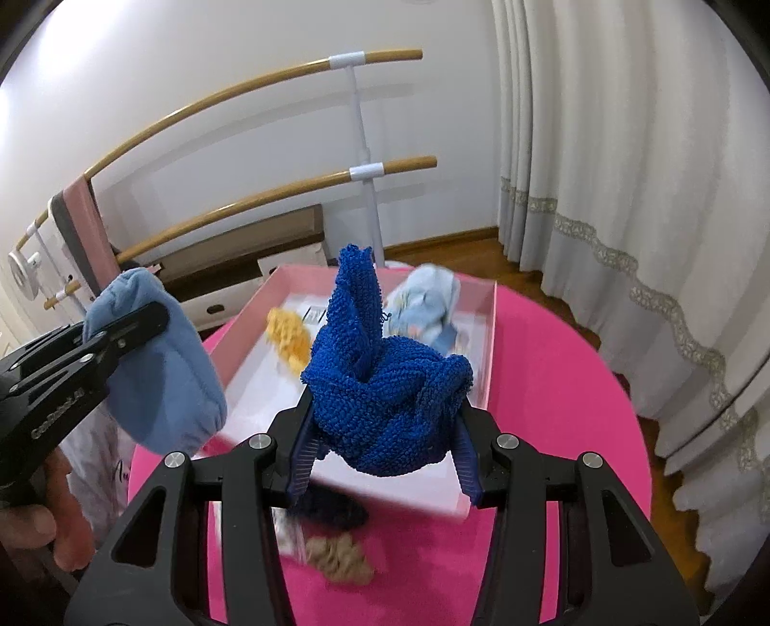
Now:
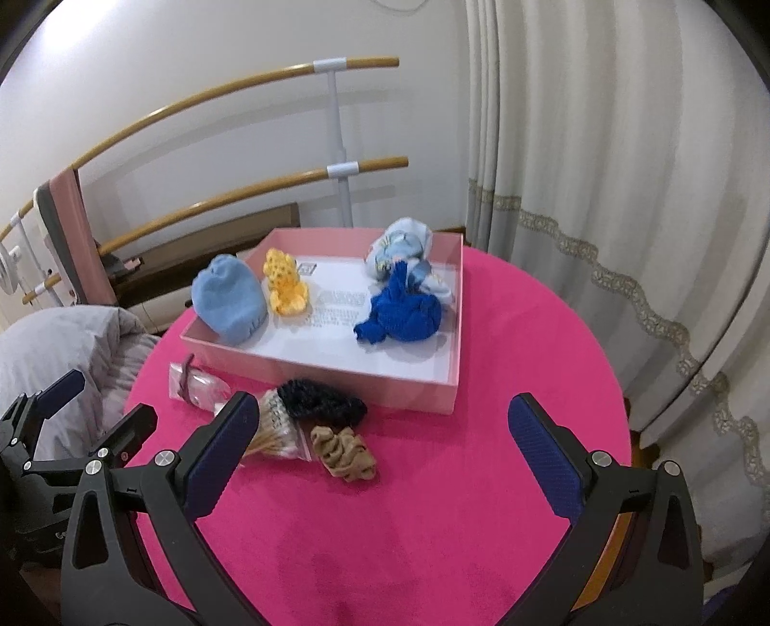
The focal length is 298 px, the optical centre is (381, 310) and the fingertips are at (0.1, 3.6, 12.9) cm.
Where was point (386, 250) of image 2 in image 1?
[401, 313]
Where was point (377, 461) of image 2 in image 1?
[374, 570]
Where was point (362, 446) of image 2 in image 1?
[359, 559]
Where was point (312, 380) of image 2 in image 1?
[312, 485]
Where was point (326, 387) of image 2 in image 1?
[326, 492]
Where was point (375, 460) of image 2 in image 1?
[372, 570]
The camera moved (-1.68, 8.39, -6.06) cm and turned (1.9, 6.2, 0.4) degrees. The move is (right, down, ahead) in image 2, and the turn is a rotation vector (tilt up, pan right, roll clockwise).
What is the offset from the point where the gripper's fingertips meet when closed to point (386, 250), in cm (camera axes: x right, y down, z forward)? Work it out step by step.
Same point in image 1: (401, 313)
Lens distortion: small
Without the rotation = (401, 313) rotated by (-1.9, -6.2, -0.4) degrees = (369, 323)
Shift in y = 323 - 250 = 73 px
Pixels from centre = 323 - 310 = 13 px
Depth = (focal length × move down - pixels from centre × move ahead) / shift = (298 × 8.39 - 13 × (-6.06)) / 73 = (2500.22 - (-78.78)) / 73 = 2579 / 73 = 35.3 cm
Right of the camera = (x - centre x) × depth / focal length = (386 - 381) × 35.3 / 298 = 0.6 cm
Down from the camera = (y - centre y) × depth / focal length = (250 - 310) × 35.3 / 298 = -7.1 cm
Offset = (right, down, depth) - fingertips = (0.6, -7.1, 35.3) - (0.1, 3.6, 12.9) = (0.5, -10.7, 22.4) cm
Would the fingertips close on that exact spot? no
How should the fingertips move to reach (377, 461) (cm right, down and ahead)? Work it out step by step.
Same point in image 1: (374, 570)
Lens distortion: too large to triangulate
Depth by eye ≈ 21.3 cm
Right of the camera ≈ -0.4 cm
Down from the camera ≈ 11.8 cm
Offset = (right, down, depth) - fingertips = (-0.4, 11.8, 21.3) - (0.1, 3.6, 12.9) = (-0.5, 8.2, 8.4) cm
Would the fingertips close on that exact spot? no
